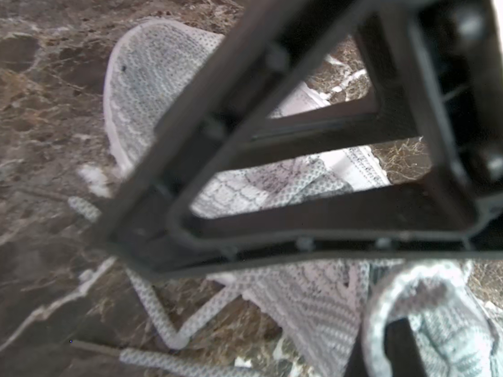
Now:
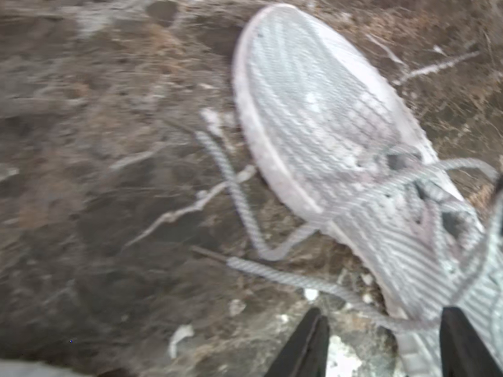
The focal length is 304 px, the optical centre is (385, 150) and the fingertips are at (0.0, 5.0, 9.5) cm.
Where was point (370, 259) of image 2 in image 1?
[293, 338]
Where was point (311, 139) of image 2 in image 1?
[199, 195]
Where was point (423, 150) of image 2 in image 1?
[359, 176]
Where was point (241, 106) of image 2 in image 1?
[117, 159]
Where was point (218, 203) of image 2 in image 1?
[109, 282]
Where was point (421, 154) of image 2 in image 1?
[349, 185]
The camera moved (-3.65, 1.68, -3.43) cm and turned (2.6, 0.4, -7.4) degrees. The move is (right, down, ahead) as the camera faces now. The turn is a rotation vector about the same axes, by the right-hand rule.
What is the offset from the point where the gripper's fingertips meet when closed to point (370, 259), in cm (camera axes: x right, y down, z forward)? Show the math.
In image 1: (293, 338)
Lens distortion: small
Corrected for the turn = (293, 338) rotated by (-2.6, -0.4, 7.4) degrees = (263, 344)
Shift in x = 263 - 370 = -107 px
Pixels from centre = 263 - 385 = -122 px
Depth = (focal length * move right - pixels from centre * move ahead) / shift = (304 * (-3.65) - (-122) * (-3.43)) / (-107) = (-1109.6 - 418.46) / (-107) = -1528.06 / (-107) = 14.3 cm
Right of the camera: about -0.7 cm
Down from the camera: about 4.8 cm
From the fingertips = (right, down, depth) - fingertips = (-0.7, 4.8, 14.3) - (0.0, 5.0, 9.5) = (-0.7, -0.2, 4.8) cm
If I closed now, would that point be between the fingertips? no
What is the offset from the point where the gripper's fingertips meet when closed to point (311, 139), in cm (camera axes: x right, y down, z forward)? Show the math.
In image 1: (199, 195)
Lens distortion: small
Corrected for the turn = (199, 195) rotated by (-2.6, -0.4, 7.4) degrees = (190, 185)
Shift in x = 190 - 311 = -121 px
Pixels from centre = 190 - 385 = -195 px
Depth = (focal length * move right - pixels from centre * move ahead) / shift = (304 * (-3.65) - (-195) * (-3.43)) / (-121) = (-1109.6 - 668.85) / (-121) = -1778.45 / (-121) = 14.7 cm
Right of the camera = (x - centre x) * depth / focal length = (311 - 385) * 14.7 / 304 = -3.6 cm
Down from the camera = (y - centre y) * depth / focal length = (139 - 150) * 14.7 / 304 = -0.5 cm
From the fingertips = (right, down, depth) - fingertips = (-3.6, -0.5, 14.7) - (0.0, 5.0, 9.5) = (-3.6, -5.5, 5.2) cm
If I closed now, would that point be between the fingertips? no
